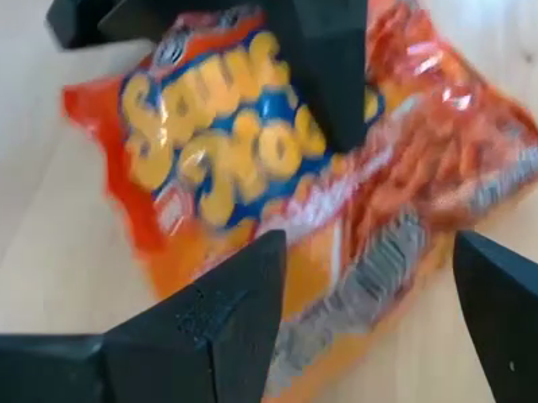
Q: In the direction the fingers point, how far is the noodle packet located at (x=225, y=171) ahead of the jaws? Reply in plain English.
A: Roughly 9 millimeters ahead of the tips.
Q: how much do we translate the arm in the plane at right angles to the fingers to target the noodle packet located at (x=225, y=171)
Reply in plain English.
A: 36 millimeters left and 17 millimeters up, roughly.
